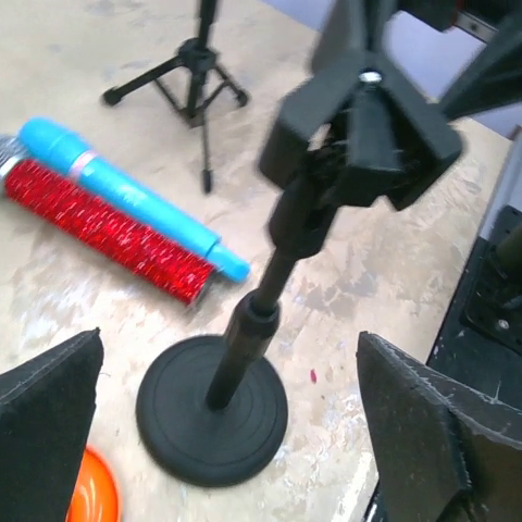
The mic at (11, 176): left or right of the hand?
Confirmed: left.
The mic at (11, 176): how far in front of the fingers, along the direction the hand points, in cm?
The mic at (11, 176): 22.3 cm.
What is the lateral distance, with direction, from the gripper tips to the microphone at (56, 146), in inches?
For the microphone at (56, 146): 6.4 in to the left.
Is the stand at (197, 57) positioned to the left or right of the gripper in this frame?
Hmm, left.
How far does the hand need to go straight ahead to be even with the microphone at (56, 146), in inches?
Still 10.4 in.
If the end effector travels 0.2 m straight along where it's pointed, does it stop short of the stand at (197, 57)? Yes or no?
Yes.
